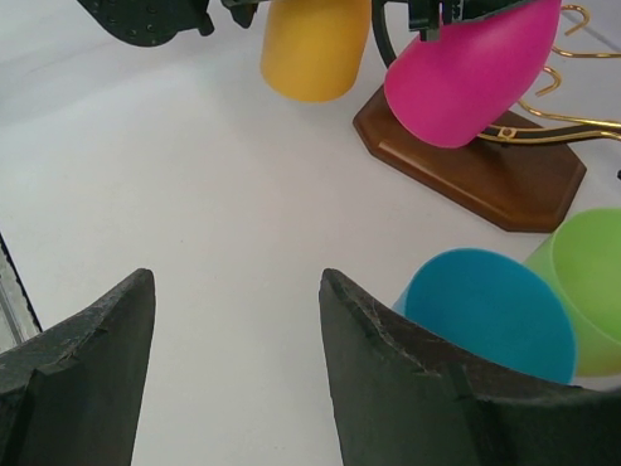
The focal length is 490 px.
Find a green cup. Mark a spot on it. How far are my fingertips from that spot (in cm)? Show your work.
Where the fingertips would meet: pixel (235, 277), depth ≈ 14.9 cm
Green cup: pixel (588, 262), depth ≈ 28.6 cm
Ahead = object depth - fingertip depth = 28.6 - 14.9 = 13.7 cm
Right of the fingertips ≈ 20.5 cm
Down from the fingertips ≈ 0.7 cm
Distance = √(ahead² + right² + down²) = √(13.7² + 20.5² + 0.7²) = 24.7 cm
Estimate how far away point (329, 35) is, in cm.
33.5
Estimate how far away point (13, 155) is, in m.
0.477
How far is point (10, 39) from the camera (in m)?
0.560
